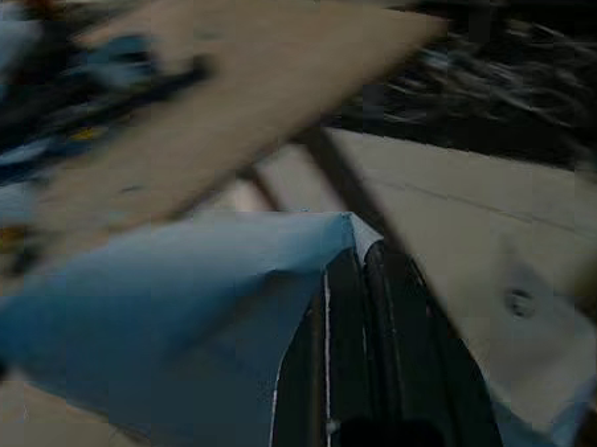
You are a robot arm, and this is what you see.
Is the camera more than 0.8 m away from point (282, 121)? No
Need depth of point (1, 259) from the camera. 0.459 m
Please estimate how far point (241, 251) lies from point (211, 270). 0.007 m
